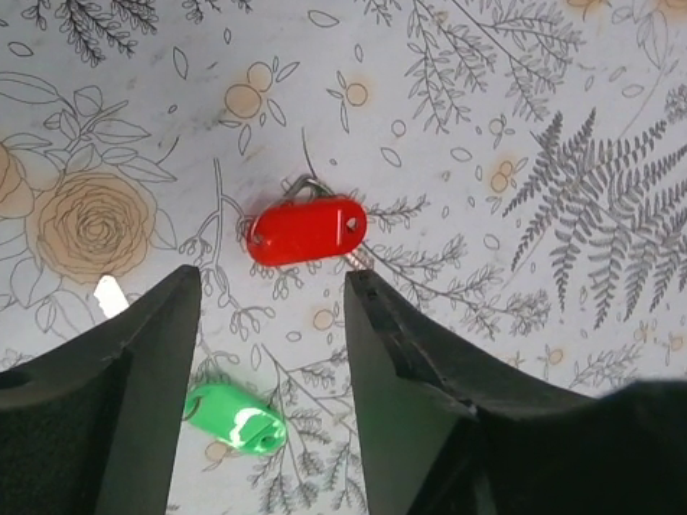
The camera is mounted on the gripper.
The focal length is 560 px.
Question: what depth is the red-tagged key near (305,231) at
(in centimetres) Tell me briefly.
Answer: The distance between the lens and the red-tagged key near (305,231) is 20.3 cm.

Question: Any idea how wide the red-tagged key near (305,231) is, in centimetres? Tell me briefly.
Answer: Measured across, the red-tagged key near (305,231) comes to 2.9 cm.

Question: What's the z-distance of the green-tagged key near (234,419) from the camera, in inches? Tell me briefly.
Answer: In this image, the depth of the green-tagged key near (234,419) is roughly 8.6 in.

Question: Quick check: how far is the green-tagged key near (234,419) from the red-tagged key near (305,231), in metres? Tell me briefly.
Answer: The distance from the green-tagged key near (234,419) to the red-tagged key near (305,231) is 0.080 m.

